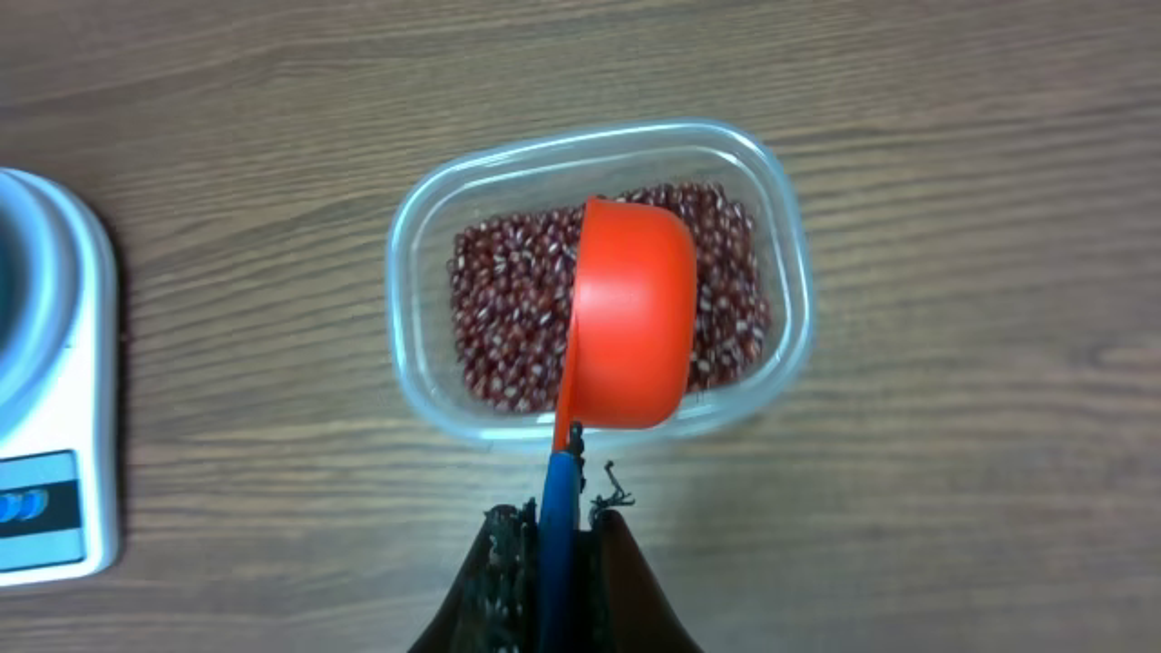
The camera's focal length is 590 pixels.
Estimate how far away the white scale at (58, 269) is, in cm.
30.3
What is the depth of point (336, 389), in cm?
30.1
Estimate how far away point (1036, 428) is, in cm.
25.9
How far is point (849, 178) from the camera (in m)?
0.289
